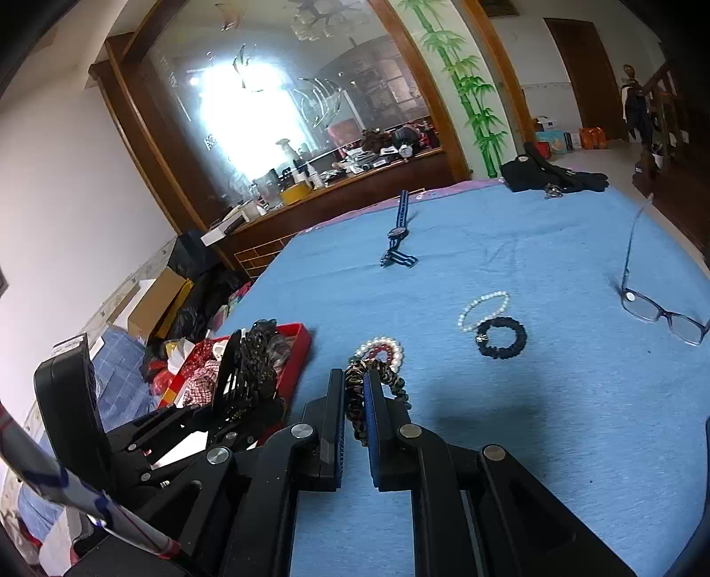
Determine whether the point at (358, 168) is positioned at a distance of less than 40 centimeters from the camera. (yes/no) No
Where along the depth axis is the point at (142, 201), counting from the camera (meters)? 1.250 meters
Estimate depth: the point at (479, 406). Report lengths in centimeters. 21.0 centimeters
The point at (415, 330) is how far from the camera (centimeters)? 32.1 centimeters
